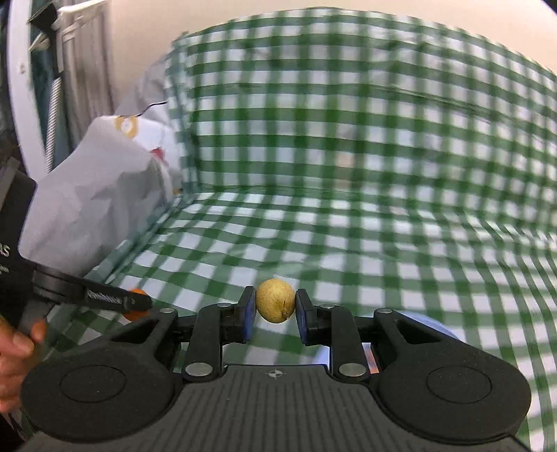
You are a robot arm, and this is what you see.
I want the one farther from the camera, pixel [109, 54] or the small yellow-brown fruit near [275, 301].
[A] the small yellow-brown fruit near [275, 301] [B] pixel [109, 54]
B

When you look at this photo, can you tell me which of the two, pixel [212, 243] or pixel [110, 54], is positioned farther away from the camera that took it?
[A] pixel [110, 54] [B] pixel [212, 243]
A

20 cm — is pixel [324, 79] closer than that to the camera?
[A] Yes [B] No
B

